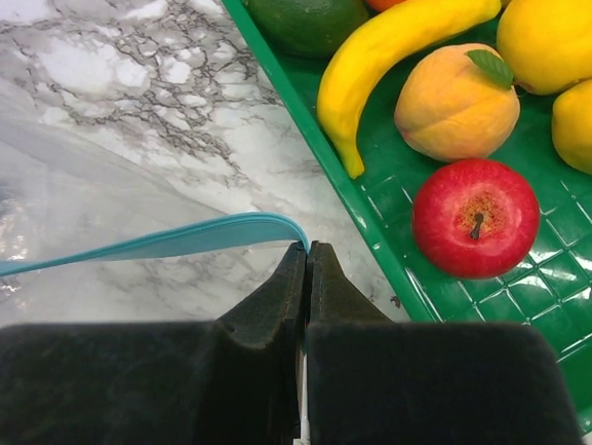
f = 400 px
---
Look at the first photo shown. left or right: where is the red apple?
right
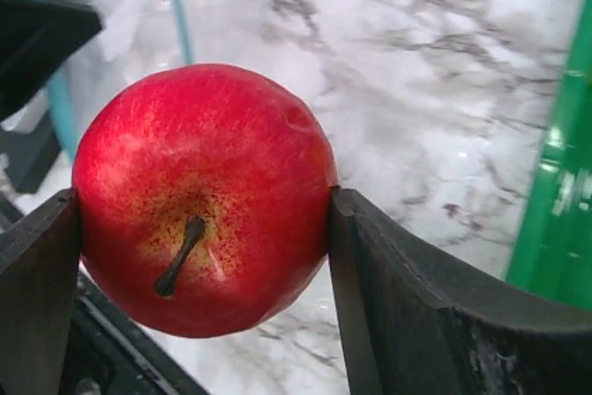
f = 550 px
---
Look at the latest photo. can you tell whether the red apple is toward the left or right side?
left
